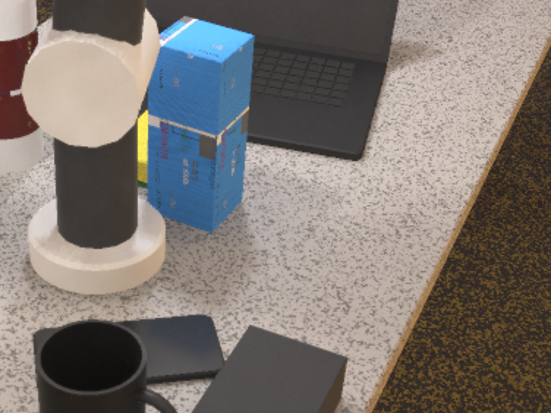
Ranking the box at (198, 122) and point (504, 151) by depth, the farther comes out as point (504, 151).
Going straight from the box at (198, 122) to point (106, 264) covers 16 cm.
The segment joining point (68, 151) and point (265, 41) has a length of 52 cm.
